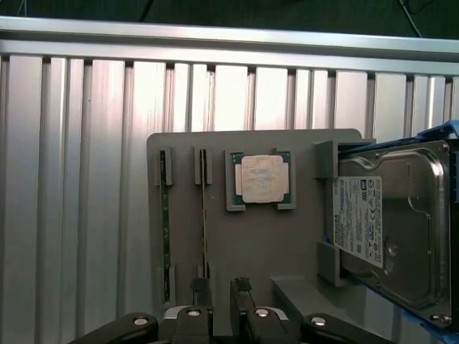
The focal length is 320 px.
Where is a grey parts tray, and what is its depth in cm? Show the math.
Location: (257, 241)
Edges: (151, 234), (324, 230)
Span in pixels = sqrt((324 - 151)^2 + (234 - 230)^2) = 173 px
True span: about 16.7 cm
Depth = focal length * true span / span in pixels = 320 * 16.7 / 173 = 30.9 cm
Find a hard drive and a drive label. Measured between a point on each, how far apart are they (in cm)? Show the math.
Hard drive: at (404, 184), depth: about 18.7 cm
Drive label: at (357, 195), depth: about 24.1 cm
Offset in the image plane: about 0.8 cm
Depth offset = 24.1 - 18.7 = 5.4 cm
Total distance = sqrt(offset in the image plane^2 + depth offset^2) = sqrt(0.8^2 + 5.4^2) = 5.5 cm
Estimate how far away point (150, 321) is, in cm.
9.7
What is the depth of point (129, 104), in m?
0.313
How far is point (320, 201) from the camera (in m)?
0.306
